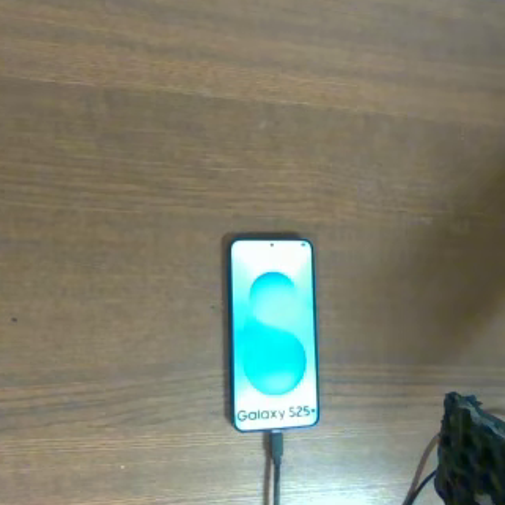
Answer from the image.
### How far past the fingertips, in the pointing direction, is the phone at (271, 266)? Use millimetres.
About 310 mm

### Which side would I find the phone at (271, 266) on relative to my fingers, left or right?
Right

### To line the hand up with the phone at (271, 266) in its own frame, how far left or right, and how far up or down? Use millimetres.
Right by 54 mm / down by 135 mm

